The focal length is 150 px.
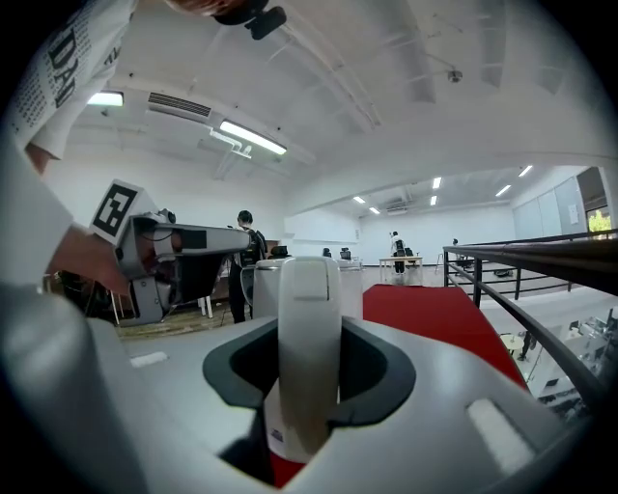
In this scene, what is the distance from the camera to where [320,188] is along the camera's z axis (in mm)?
3052

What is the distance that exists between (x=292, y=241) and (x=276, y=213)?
0.906 meters

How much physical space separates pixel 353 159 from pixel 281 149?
4.467 feet

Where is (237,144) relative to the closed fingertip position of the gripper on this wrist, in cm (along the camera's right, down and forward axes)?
(-108.2, -156.5, 162.9)

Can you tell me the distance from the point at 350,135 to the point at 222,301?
438.7 cm

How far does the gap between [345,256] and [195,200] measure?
4984 millimetres

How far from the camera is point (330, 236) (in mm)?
5315

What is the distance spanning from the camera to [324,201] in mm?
2979

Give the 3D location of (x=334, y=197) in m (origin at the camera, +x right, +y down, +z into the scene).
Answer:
(0.477, -0.999, 2.819)

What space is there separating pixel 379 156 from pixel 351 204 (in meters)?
3.205

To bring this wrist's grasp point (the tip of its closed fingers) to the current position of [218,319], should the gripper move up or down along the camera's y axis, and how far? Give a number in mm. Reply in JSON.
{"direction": "down", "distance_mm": 1204}

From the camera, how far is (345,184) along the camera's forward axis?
264.4cm

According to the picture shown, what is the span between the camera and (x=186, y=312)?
2171mm

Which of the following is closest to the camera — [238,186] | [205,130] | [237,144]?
[205,130]

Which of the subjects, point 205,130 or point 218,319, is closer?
point 205,130

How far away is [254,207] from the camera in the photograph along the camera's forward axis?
3275mm

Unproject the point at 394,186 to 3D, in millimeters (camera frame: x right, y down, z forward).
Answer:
(1406, -1012, 2143)

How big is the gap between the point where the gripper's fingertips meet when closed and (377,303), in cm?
69.3

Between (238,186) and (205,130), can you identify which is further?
(238,186)

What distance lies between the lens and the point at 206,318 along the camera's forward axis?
2.047 m

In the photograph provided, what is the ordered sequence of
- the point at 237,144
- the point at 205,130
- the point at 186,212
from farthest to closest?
the point at 186,212
the point at 237,144
the point at 205,130

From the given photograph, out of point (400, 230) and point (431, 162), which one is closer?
point (431, 162)

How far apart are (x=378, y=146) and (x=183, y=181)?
367.4cm

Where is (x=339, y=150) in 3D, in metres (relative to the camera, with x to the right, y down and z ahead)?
(0.589, -1.989, 2.658)

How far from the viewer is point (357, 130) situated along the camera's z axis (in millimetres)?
2306

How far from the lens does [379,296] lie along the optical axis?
2.508 ft

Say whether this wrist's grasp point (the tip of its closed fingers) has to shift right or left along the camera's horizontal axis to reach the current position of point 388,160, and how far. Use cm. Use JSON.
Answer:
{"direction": "right", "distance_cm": 131.1}
